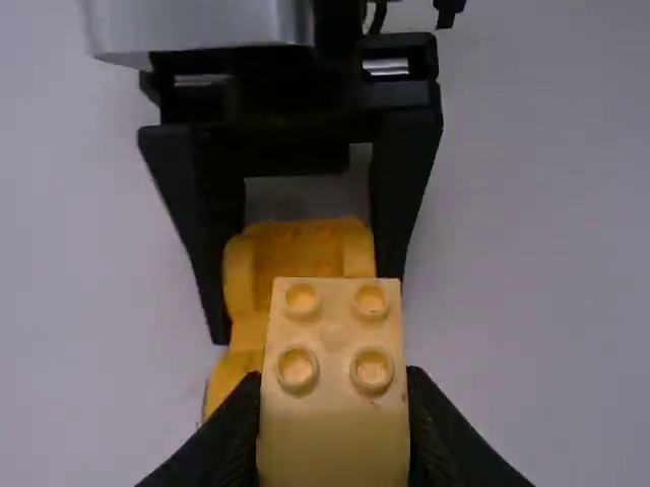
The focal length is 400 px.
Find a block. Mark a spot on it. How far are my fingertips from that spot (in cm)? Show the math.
Where the fingertips would meet: pixel (335, 391), depth ≈ 9.5 cm
Block: pixel (335, 396), depth ≈ 8.2 cm
Forward = object depth - fingertip depth = 8.2 - 9.5 = -1.3 cm
Right of the fingertips ≈ 0.0 cm
Down from the fingertips ≈ -0.3 cm
Distance = √(forward² + right² + down²) = √((-1.3)² + 0.0² + (-0.3)²) = 1.3 cm
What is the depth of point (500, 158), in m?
0.197
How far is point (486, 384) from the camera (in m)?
0.147
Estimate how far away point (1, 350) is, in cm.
16.7
